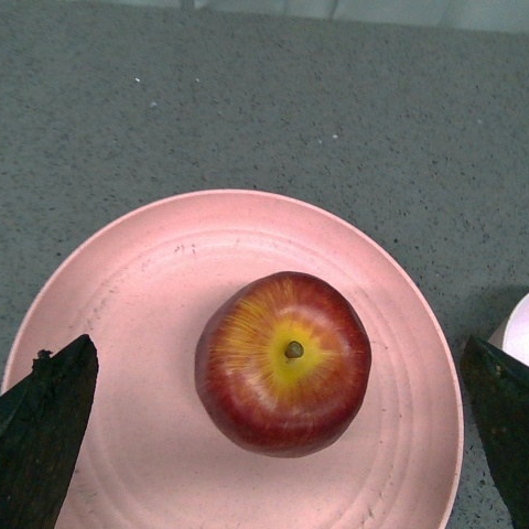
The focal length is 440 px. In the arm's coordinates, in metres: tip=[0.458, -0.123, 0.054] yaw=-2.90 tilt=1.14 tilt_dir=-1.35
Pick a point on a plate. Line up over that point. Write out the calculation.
Plate: at (142, 285)
Going straight down, the gripper lands at: (245, 448)
Error right in the image ≈ -0.057 m
Error up in the image ≈ 0.096 m
Image right, in the arm's axes = (cos(yaw), sin(yaw)) = (cos(-2.90), sin(-2.90)) = (-0.971, -0.239)
Image up, in the arm's axes = (-sin(yaw), cos(yaw)) = (0.239, -0.971)
Move = error right × image right + error up × image up = -0.057 × (-0.971, -0.239) + 0.096 × (0.239, -0.971) = (0.078, -0.080) m
Goal = tip + move = (0.458, -0.123) + (0.078, -0.080) = (0.536, -0.203) m
Length of the move = √(0.078² + (-0.080)²) = 0.112 m
Lined up before the move (within 0.02 m)? 0.112 ≥ 0.02, so no
